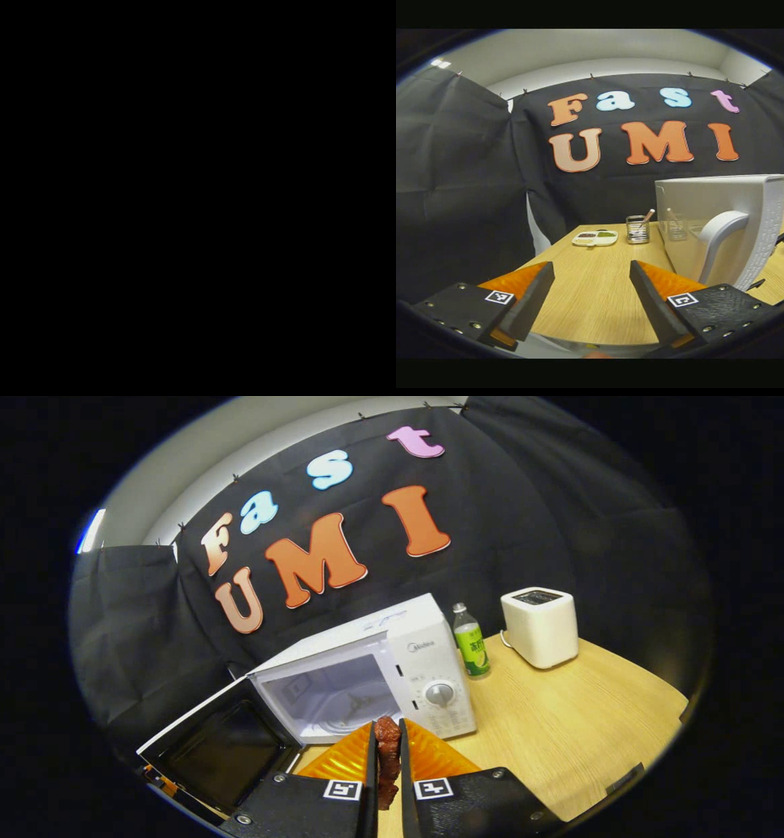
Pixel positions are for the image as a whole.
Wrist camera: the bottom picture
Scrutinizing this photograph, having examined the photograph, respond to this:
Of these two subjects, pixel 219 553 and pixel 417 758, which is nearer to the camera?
pixel 417 758

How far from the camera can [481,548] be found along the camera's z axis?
2.174 ft

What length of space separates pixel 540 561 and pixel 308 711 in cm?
94.0

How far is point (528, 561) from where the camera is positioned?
2.123ft

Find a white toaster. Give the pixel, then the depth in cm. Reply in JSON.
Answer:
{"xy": [540, 625], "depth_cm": 36.3}

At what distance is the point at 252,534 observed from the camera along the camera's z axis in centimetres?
74.3

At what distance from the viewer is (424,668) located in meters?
0.289

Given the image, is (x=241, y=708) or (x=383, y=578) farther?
(x=383, y=578)

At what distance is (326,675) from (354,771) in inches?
23.29

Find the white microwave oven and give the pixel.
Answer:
(384, 674)

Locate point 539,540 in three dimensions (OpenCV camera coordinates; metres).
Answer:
(0.548, -0.323, 0.621)

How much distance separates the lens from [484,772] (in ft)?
0.193

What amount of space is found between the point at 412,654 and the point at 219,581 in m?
1.067

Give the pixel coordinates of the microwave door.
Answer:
(221,745)

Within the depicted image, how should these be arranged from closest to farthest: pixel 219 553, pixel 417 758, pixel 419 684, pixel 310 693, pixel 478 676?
pixel 417 758 < pixel 419 684 < pixel 478 676 < pixel 310 693 < pixel 219 553

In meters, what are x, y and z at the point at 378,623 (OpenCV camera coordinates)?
(-0.024, 0.015, 0.391)

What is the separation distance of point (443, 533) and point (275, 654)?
0.885m

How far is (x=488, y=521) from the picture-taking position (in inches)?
25.01

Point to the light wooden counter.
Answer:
[560, 728]

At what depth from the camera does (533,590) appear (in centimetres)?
49.8

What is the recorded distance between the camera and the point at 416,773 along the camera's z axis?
69mm

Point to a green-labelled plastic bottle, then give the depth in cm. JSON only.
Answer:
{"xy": [471, 641], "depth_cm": 47.9}
